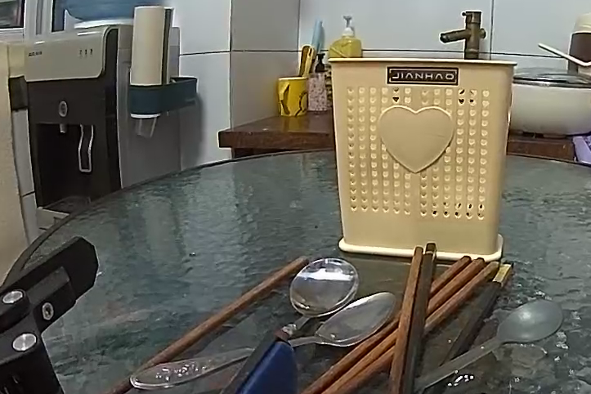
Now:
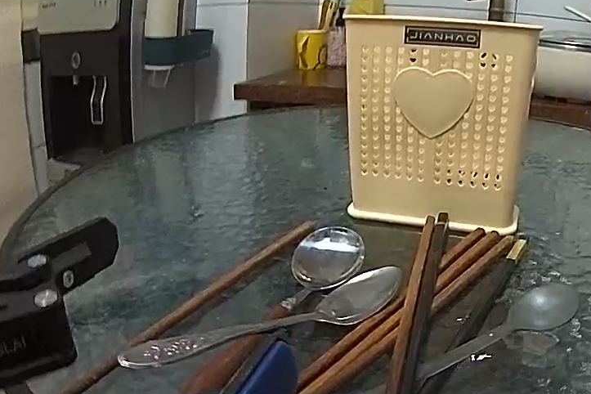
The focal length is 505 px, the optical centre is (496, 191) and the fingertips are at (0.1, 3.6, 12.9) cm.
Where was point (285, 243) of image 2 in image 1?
[282, 276]
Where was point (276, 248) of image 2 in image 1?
[273, 281]
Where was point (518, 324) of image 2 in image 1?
[507, 338]
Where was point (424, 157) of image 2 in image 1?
[410, 191]
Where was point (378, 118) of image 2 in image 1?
[365, 155]
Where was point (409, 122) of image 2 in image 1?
[395, 158]
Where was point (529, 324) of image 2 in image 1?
[517, 338]
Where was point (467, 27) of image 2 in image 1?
[445, 66]
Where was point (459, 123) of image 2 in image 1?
[442, 157]
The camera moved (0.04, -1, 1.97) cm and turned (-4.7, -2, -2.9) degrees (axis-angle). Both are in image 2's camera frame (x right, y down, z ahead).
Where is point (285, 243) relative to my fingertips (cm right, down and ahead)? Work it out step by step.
In image 1: (282, 276)
Lens distortion: too large to triangulate
Depth by eye ≈ 32.7 cm
Right of the camera ≈ -14.6 cm
Down from the camera ≈ 3.6 cm
From the fingertips = (right, down, depth) - fingertips = (-14.6, 3.6, 32.7) - (0.1, 3.6, 12.9) = (-14.7, 0.0, 19.8) cm
Between the fingers? no
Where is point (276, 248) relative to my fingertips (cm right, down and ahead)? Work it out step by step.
In image 1: (273, 281)
Lens distortion: too large to triangulate
Depth by eye ≈ 31.7 cm
Right of the camera ≈ -14.8 cm
Down from the camera ≈ 3.9 cm
From the fingertips = (right, down, depth) - fingertips = (-14.8, 3.9, 31.7) - (0.1, 3.6, 12.9) = (-14.9, 0.3, 18.8) cm
Between the fingers? no
